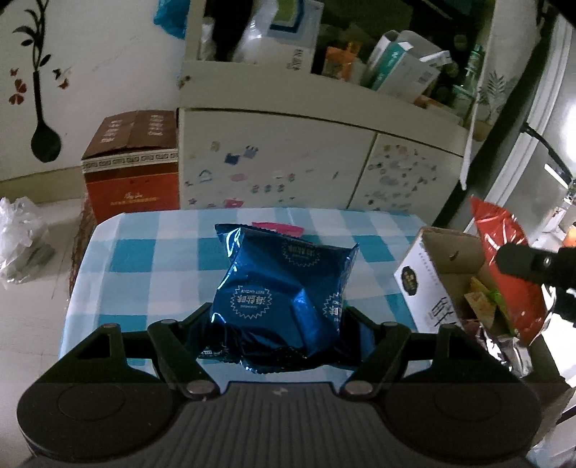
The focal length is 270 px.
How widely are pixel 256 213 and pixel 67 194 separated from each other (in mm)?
784

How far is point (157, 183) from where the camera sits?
49.8 centimetres

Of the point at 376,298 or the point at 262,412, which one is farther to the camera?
the point at 376,298

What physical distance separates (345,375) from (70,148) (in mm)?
928

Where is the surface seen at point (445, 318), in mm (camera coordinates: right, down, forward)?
(174, 75, 234)

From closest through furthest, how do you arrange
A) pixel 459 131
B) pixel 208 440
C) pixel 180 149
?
pixel 208 440 → pixel 180 149 → pixel 459 131

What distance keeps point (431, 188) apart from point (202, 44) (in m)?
0.46

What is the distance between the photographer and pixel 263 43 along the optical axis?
24.6 centimetres

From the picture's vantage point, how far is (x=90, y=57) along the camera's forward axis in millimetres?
449

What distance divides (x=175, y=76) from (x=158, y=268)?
23.49 inches

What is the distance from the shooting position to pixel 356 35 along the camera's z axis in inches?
12.09

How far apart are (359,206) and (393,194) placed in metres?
0.07

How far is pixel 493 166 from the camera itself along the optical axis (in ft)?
1.42

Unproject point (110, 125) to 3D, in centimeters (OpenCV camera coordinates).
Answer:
(-41.2, -29.5, 50.6)

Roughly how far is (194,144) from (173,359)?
28.5 centimetres

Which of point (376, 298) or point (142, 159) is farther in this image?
point (142, 159)

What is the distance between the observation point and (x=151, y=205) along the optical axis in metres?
0.53

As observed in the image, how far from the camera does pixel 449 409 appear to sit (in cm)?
4.6

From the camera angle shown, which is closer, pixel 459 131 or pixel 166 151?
pixel 459 131

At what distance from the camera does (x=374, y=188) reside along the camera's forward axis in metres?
0.42

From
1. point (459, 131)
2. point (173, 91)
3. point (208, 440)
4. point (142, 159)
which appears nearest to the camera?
point (208, 440)

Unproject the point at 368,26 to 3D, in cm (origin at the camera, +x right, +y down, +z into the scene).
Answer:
(14.1, -35.2, 30.2)

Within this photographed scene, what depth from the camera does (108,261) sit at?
0.27 metres
